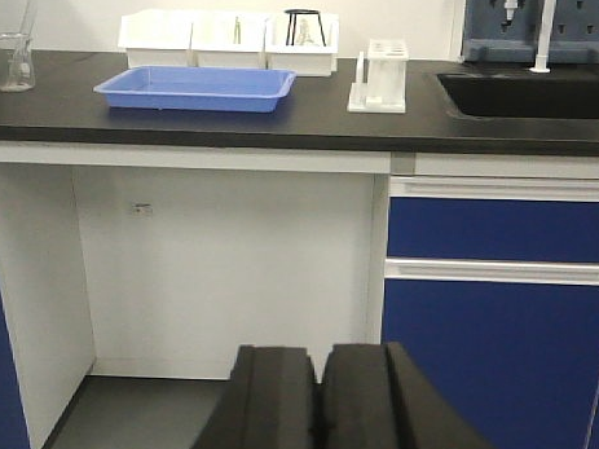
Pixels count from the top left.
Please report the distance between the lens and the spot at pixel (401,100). approximately 111 centimeters
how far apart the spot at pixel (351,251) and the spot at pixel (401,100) approximately 44 centimeters
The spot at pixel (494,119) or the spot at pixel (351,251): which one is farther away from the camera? the spot at pixel (351,251)
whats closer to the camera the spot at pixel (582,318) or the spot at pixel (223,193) the spot at pixel (582,318)
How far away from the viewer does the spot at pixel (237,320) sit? approximately 154 centimeters
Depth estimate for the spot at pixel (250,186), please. approximately 141 centimeters
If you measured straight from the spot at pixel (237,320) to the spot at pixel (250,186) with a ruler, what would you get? approximately 34 centimeters
